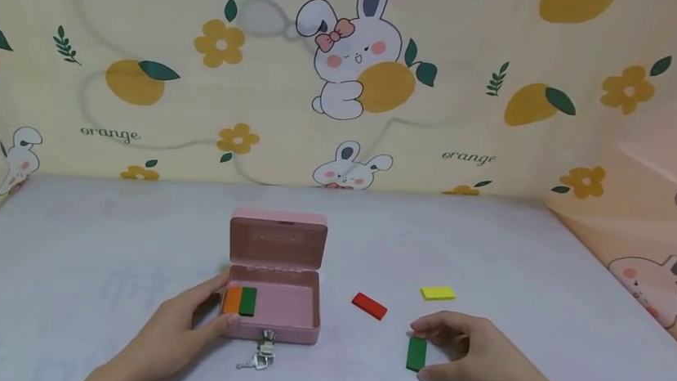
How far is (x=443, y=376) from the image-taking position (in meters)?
0.468

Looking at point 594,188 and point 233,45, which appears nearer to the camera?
point 233,45

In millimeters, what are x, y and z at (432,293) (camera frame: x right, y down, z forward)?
(128, 158, 590)

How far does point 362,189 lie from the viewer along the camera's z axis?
2.569 feet

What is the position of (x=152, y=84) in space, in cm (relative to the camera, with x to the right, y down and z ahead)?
(-27.7, -17.3, 53.6)

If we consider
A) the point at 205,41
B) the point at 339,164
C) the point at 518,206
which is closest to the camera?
the point at 205,41

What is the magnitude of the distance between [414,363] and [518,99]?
1.490ft

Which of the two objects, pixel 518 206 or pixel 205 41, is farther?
pixel 518 206

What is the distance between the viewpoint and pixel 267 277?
1.776 ft

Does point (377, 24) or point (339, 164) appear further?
point (339, 164)

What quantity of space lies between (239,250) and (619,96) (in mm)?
607

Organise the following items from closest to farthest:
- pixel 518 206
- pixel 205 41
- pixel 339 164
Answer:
pixel 205 41 → pixel 339 164 → pixel 518 206

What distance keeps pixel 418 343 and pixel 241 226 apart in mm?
274

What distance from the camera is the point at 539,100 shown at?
651 millimetres

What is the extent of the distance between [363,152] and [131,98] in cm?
40.0

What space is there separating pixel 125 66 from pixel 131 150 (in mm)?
191

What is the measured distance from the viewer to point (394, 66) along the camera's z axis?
1.866 ft

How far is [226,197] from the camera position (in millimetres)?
708

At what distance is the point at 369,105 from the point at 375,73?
6.1 cm

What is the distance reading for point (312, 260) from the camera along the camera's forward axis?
0.544 metres

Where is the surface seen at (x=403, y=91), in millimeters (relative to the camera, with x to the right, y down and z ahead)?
(98, -167, 603)

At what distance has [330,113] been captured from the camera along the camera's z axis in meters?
0.621

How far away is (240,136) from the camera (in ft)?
2.106
